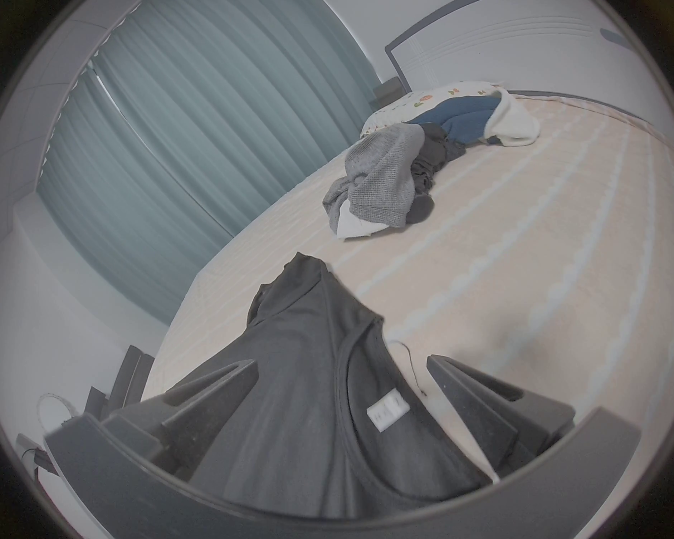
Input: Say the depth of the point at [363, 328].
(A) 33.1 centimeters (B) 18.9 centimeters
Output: B
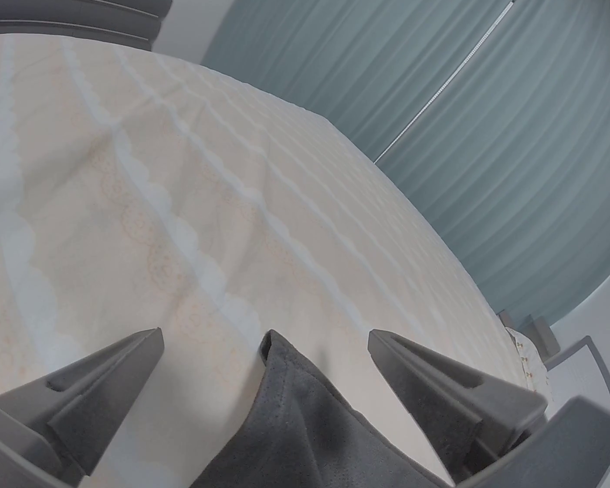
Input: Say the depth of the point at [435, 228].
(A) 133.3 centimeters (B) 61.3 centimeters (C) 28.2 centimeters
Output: A
